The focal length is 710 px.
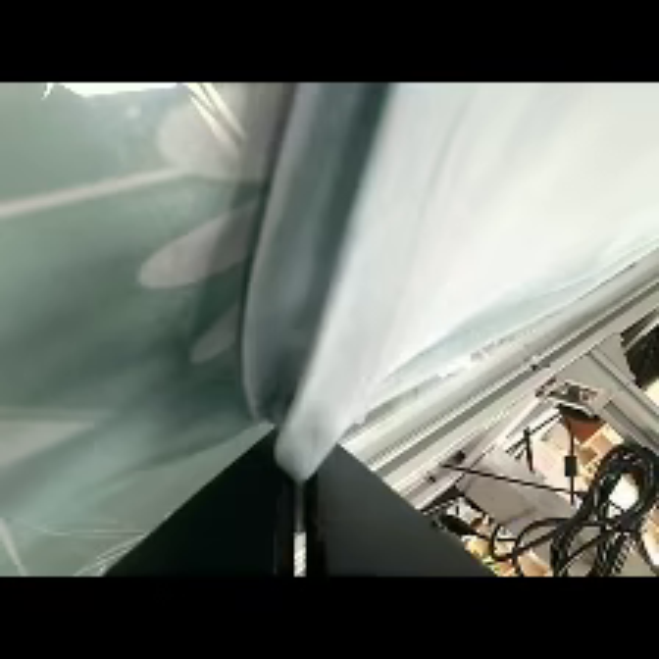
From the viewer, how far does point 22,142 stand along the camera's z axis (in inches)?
2.95

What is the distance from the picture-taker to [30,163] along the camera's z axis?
7.7cm
